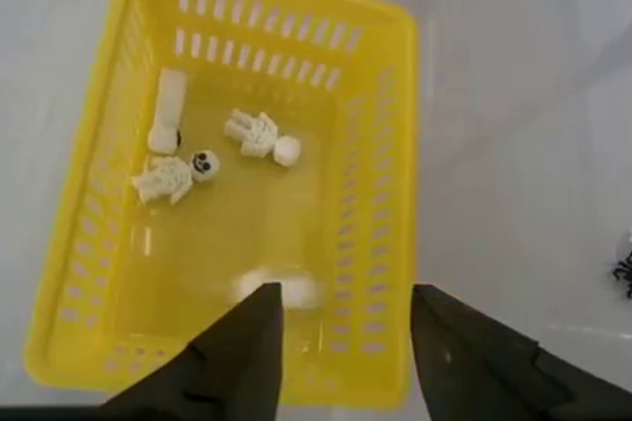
What translation vector, in cm, points from the camera to the spider? Axes: x forward, y left, z up. -> (26.4, -17.6, -2.7)
